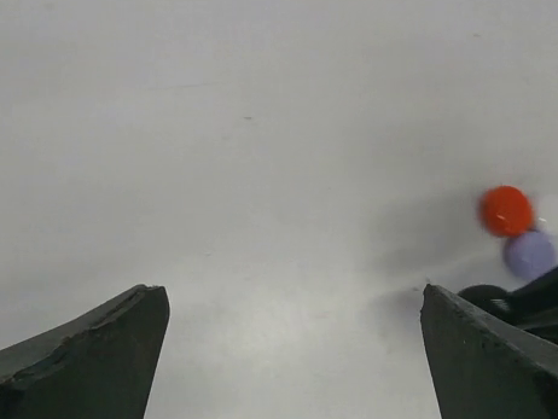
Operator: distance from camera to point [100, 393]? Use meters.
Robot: Its depth is about 0.102 m.
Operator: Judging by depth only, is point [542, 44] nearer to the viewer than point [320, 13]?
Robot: No
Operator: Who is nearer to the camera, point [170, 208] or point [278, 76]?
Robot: It looks like point [170, 208] is nearer.
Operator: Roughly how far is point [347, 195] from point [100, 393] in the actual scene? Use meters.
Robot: About 0.333 m, straight-line.
